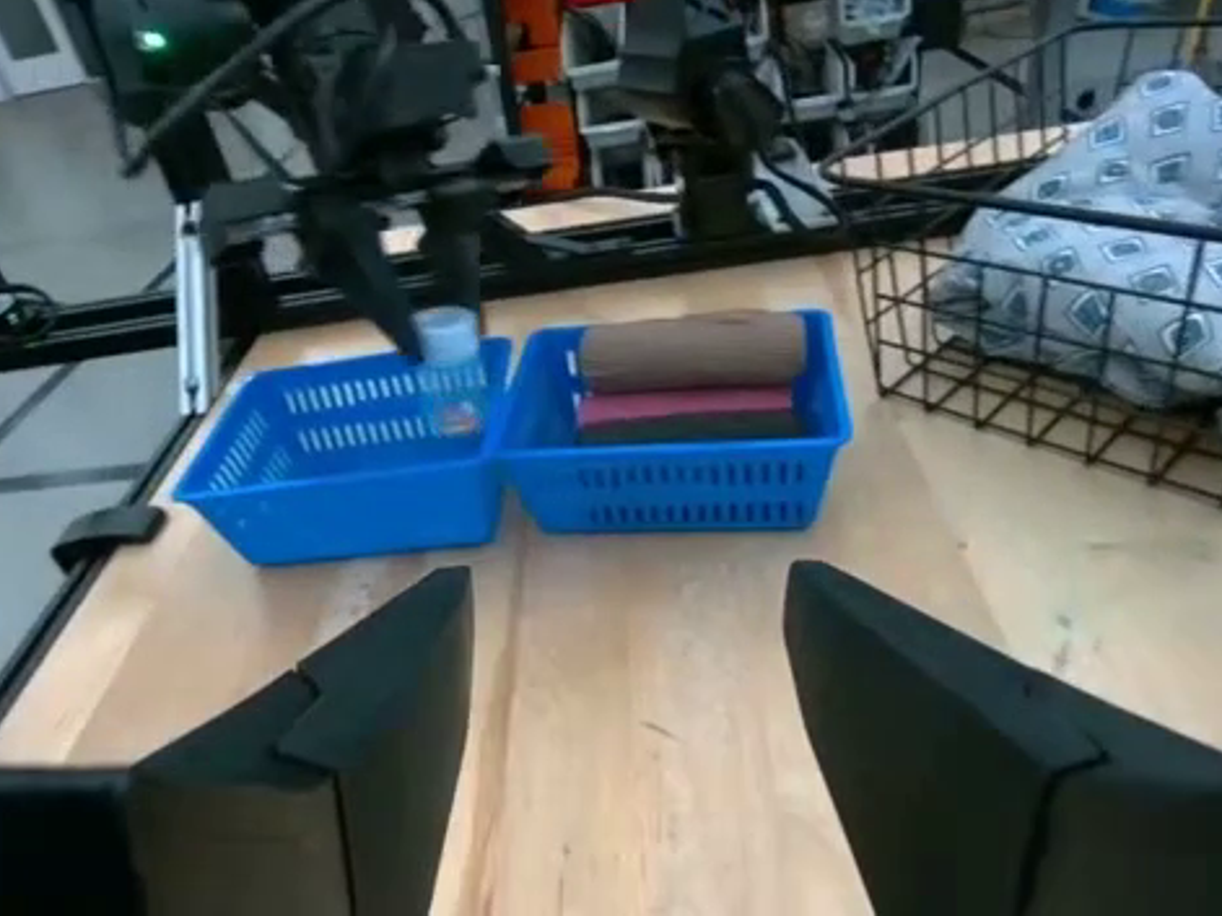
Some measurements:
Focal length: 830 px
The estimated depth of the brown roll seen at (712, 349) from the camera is 16 in.
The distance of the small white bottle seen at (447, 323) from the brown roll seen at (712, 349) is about 5 in.
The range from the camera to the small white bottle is 16 in.
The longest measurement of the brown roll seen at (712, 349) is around 4 in.
